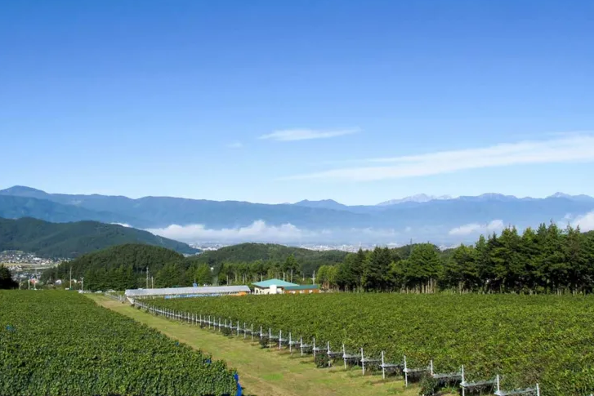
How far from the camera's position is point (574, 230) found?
70.7m

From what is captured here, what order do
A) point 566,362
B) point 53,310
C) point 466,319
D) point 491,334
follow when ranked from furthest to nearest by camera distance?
point 53,310 → point 466,319 → point 491,334 → point 566,362

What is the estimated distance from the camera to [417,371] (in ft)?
79.0

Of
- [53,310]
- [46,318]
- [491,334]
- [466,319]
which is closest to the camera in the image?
[491,334]

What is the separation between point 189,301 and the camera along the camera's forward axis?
3027 inches

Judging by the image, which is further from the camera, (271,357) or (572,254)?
(572,254)

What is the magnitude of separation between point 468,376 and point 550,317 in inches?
743

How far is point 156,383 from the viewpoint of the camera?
21141 millimetres

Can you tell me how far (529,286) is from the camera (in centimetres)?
7154

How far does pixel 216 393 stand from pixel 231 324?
26.0 metres

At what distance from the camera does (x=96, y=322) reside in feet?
139

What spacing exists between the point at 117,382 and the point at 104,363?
6.48ft

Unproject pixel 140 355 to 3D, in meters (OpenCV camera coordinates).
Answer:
(-6.97, 7.04, 25.06)

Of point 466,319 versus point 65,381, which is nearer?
point 65,381

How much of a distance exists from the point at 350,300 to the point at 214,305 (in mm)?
15984

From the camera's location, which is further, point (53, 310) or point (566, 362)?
point (53, 310)

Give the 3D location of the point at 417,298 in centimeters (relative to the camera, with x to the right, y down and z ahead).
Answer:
(1408, 1178, 6593)

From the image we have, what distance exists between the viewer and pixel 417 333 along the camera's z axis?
3103 cm

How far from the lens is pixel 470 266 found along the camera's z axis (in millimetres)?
78077

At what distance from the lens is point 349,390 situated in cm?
2452

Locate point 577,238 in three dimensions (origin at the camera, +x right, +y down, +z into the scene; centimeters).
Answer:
(3341, 487, 6709)

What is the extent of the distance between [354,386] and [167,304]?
5373 cm

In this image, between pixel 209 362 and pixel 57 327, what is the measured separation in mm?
18646
